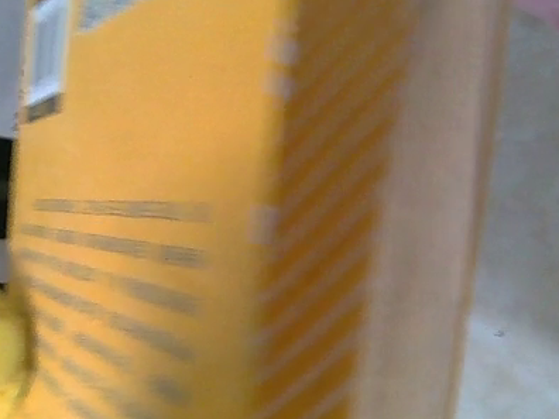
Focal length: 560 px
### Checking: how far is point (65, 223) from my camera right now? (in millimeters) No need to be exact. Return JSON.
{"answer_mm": 131}

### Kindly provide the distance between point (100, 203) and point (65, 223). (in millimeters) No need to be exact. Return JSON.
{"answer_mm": 23}

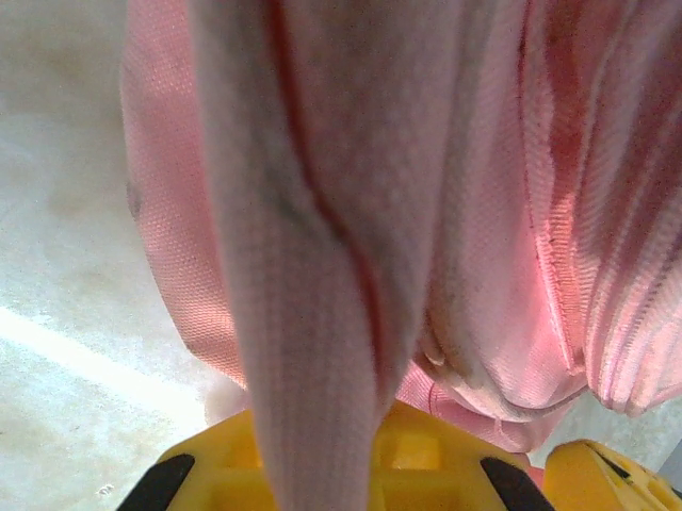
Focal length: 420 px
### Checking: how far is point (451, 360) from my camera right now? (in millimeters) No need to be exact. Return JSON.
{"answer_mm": 105}

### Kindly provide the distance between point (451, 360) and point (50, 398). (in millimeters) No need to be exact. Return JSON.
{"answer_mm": 125}

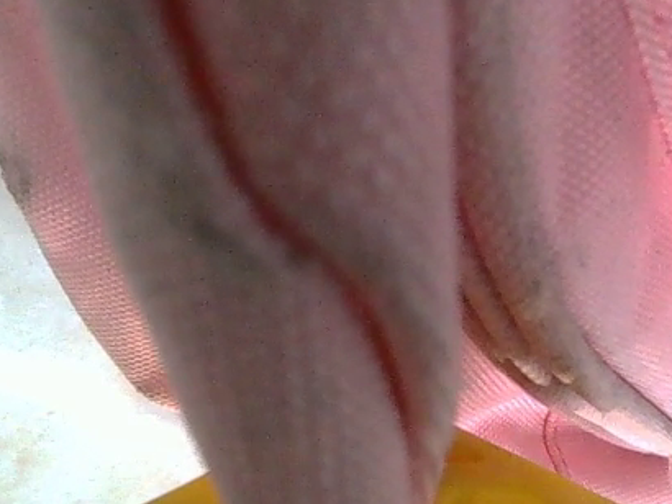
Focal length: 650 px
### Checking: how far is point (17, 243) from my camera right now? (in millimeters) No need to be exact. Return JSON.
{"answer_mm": 153}

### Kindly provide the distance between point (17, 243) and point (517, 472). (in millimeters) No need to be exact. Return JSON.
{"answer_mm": 126}

